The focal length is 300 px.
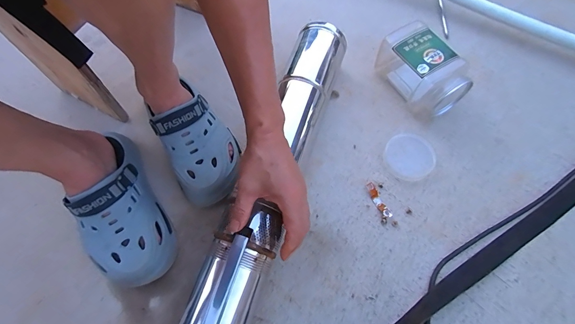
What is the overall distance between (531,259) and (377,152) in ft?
0.882

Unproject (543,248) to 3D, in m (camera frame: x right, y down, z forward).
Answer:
(0.380, 0.128, 0.437)

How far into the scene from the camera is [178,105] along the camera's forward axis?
43.9 cm

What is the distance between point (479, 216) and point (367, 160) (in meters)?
0.192

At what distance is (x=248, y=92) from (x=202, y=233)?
257 millimetres

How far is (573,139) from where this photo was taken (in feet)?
1.668

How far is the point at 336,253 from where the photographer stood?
1.456ft

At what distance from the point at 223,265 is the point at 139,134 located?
0.322 meters

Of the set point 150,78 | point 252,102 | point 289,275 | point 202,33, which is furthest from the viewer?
point 202,33

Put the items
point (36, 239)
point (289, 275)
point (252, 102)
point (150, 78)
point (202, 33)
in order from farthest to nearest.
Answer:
point (202, 33) > point (36, 239) > point (289, 275) > point (150, 78) > point (252, 102)

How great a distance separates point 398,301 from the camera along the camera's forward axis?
0.416m

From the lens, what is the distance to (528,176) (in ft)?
1.581

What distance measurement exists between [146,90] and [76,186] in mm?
154

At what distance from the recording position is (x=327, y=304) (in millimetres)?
416

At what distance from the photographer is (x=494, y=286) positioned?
420mm

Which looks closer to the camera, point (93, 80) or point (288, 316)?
point (288, 316)

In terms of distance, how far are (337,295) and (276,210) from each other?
156mm

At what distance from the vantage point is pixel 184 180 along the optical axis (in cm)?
45.2

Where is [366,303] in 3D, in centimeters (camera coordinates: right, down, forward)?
(11.1, 19.9, 41.5)

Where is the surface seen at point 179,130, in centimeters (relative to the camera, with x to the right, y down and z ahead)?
(-16.3, -4.8, 44.7)

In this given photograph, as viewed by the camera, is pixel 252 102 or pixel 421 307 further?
pixel 421 307

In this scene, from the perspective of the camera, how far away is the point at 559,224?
45.1cm

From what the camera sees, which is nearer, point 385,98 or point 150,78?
point 150,78
